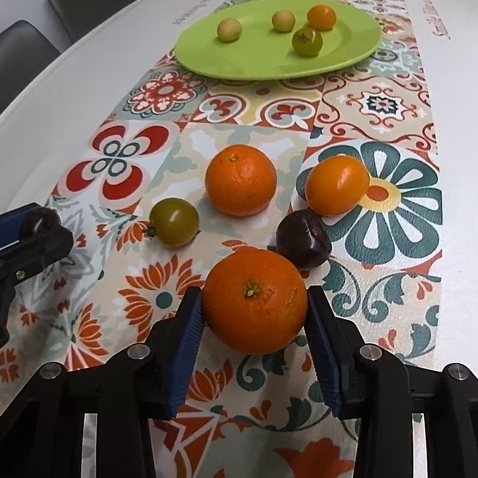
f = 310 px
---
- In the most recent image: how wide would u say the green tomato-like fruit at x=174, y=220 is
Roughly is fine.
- Around 28 mm across.
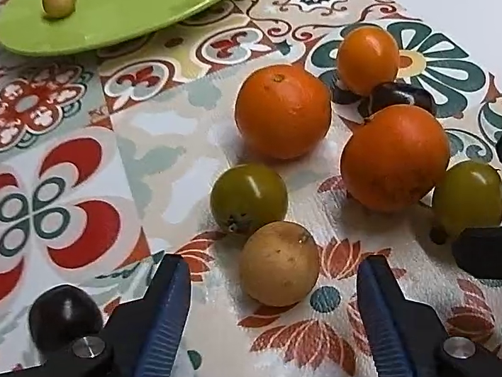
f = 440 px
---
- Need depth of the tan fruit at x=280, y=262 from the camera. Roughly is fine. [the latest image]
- It's 125 mm away.
